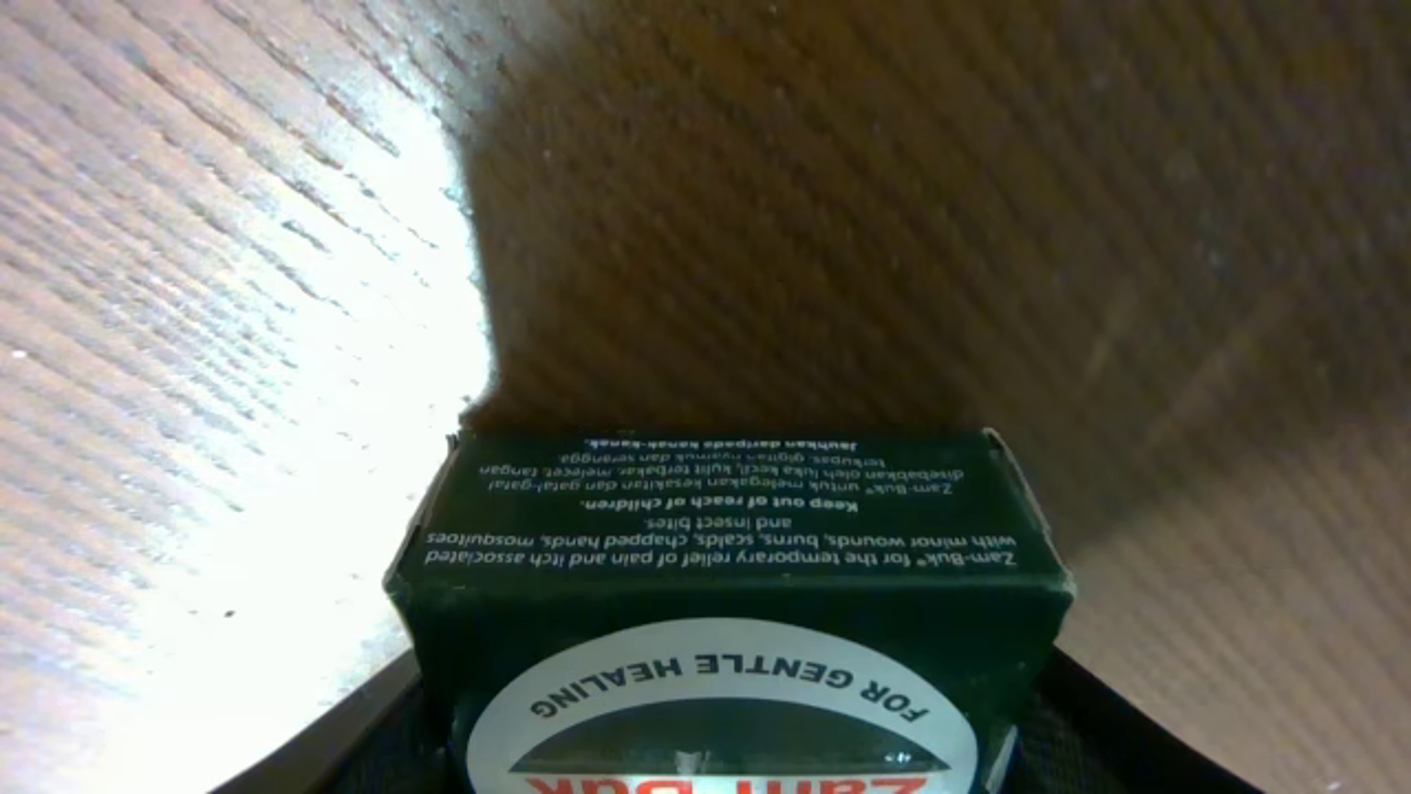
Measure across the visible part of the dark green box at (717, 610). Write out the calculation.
Real size ≈ 6.1 cm
Opposite edges: (397, 610), (1068, 610)
Size in pixels = 1068 − 397 = 671 px
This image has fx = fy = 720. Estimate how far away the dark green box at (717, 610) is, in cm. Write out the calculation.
Depth = focal length × real size ÷ size in pixels = 720 × 6.1 ÷ 671 = 6.5 cm
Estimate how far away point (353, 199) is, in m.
0.070
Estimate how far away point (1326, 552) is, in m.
0.096
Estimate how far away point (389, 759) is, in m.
0.067
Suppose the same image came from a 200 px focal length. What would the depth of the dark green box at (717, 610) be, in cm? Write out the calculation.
Depth = focal length × real size ÷ size in pixels = 200 × 6.1 ÷ 671 = 1.8 cm
